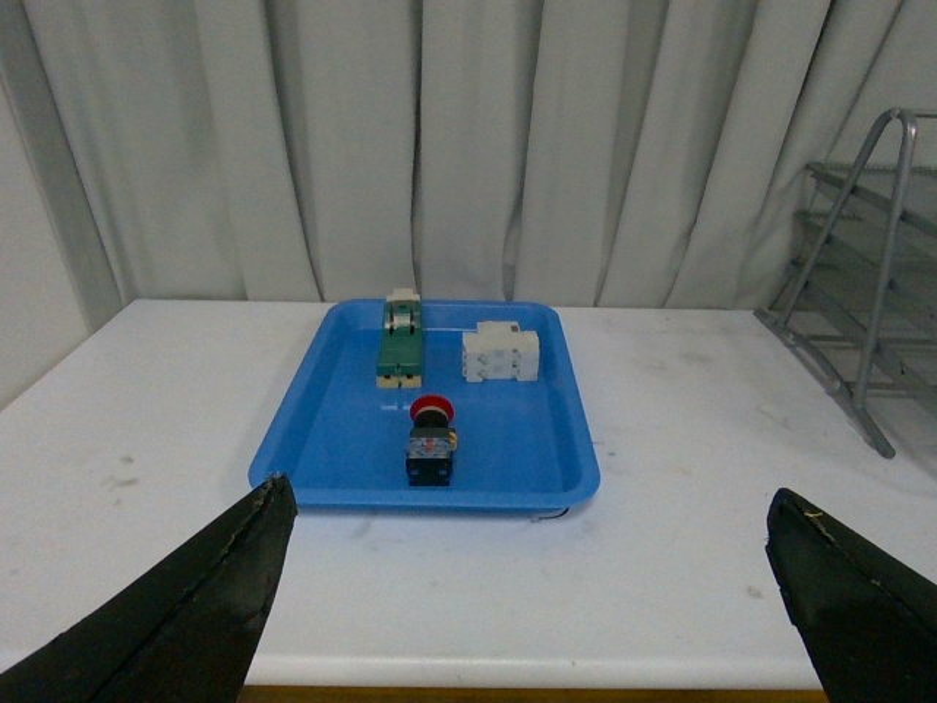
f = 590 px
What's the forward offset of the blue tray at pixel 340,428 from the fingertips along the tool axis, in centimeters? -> 34.7 centimeters.
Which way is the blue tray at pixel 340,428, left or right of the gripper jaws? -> Left.
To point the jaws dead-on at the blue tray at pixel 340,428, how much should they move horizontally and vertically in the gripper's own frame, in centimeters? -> Left: 12.3 centimeters, down: 24.6 centimeters.
